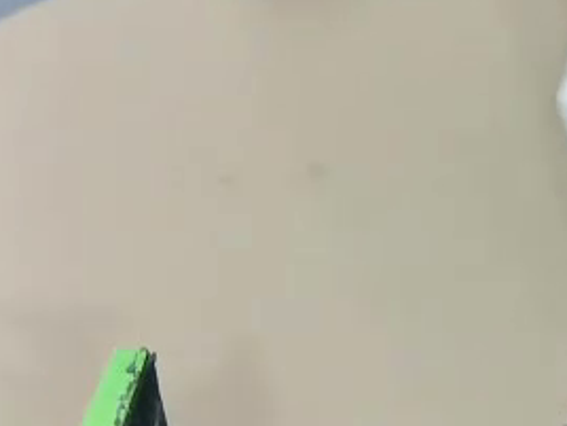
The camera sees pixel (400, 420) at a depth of 48.1 centimeters.
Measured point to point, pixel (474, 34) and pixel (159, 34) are 22.0 centimeters apart.
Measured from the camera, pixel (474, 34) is 51.6 centimeters away.
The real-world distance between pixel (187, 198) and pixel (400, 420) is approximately 19.9 centimeters.
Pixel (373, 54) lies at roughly 51.4 centimeters from the camera.
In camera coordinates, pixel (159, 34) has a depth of 51.7 centimeters.
